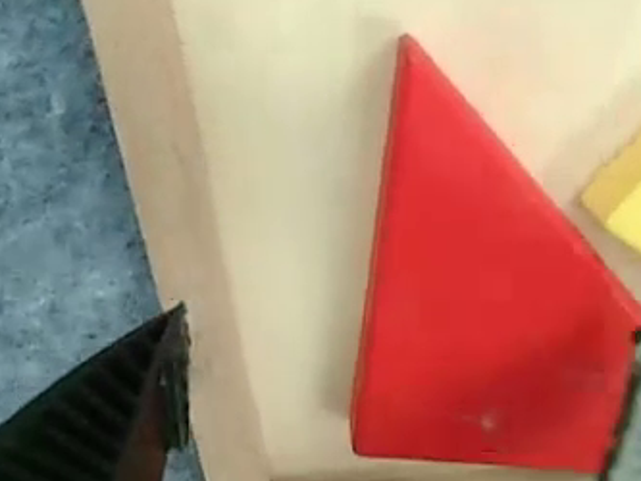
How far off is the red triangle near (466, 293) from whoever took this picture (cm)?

~13.0 cm

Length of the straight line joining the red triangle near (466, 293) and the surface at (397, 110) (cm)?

~3.0 cm

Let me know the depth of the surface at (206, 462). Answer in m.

~0.149 m

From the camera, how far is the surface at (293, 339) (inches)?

~5.6 in

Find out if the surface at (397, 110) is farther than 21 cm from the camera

no

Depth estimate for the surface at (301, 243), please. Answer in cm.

~13.3 cm

